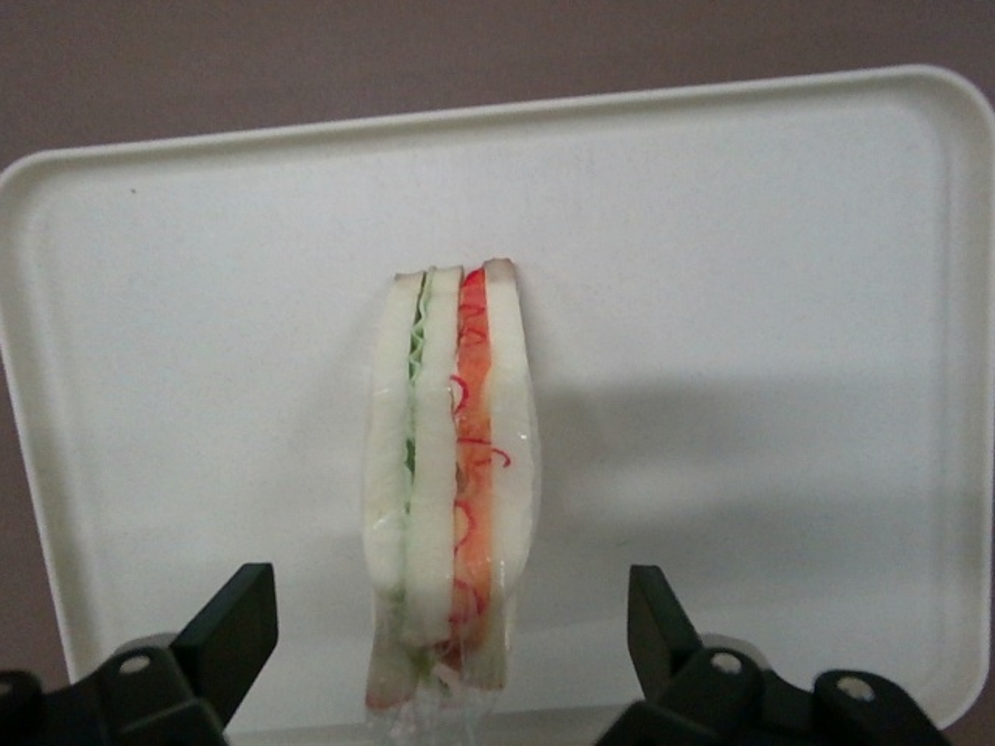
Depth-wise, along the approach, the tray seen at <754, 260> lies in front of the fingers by 8.4 cm.
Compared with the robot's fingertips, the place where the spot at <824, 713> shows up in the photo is lower.
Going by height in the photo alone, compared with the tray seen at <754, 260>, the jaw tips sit lower.
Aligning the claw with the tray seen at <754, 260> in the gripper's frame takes 11.1 cm right and 8.6 cm up.
